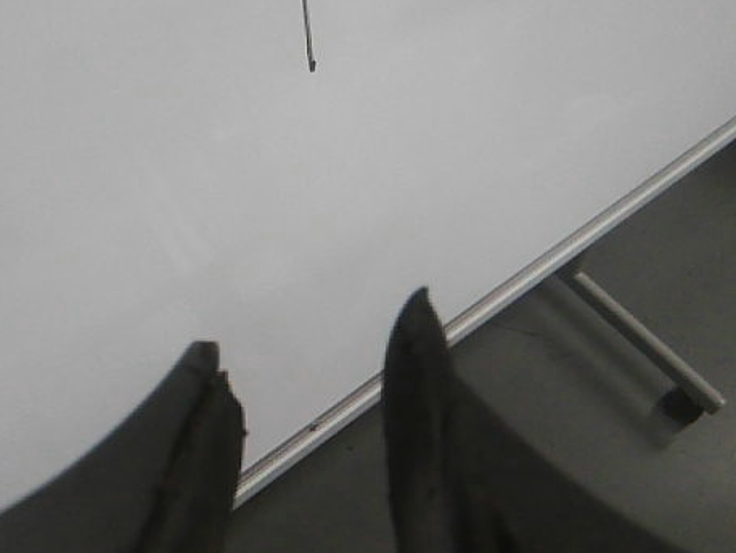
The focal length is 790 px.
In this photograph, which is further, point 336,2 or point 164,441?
point 336,2

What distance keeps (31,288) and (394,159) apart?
21.3 centimetres

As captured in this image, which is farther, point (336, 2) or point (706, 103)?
point (706, 103)

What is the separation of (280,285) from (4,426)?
0.514 feet

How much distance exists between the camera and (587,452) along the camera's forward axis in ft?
4.149

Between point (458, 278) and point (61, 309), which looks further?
point (458, 278)

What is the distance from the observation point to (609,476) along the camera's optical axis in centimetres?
124.8

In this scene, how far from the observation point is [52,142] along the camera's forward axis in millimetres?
341

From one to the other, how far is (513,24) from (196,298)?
0.254 meters

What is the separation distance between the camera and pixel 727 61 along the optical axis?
24.22 inches

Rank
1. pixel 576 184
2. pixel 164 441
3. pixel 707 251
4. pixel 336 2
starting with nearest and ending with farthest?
pixel 164 441 → pixel 336 2 → pixel 576 184 → pixel 707 251

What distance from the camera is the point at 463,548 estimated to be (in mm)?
81

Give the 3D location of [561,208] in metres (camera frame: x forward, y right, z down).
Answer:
(0.561, 0.135, -0.048)

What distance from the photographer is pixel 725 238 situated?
151.2 centimetres

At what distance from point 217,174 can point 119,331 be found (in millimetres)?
93

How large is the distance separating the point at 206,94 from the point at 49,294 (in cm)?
12.2

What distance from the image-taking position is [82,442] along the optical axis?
15.72 inches

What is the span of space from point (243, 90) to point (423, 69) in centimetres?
11.7

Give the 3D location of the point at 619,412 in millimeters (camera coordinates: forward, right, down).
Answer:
(1307, 396, 212)

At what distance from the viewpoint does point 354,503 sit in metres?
1.182

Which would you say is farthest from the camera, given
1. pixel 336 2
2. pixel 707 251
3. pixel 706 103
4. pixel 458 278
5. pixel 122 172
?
pixel 707 251

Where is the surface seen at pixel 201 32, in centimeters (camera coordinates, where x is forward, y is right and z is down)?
(36.7, -8.0, -11.7)

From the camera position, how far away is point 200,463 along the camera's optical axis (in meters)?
0.094
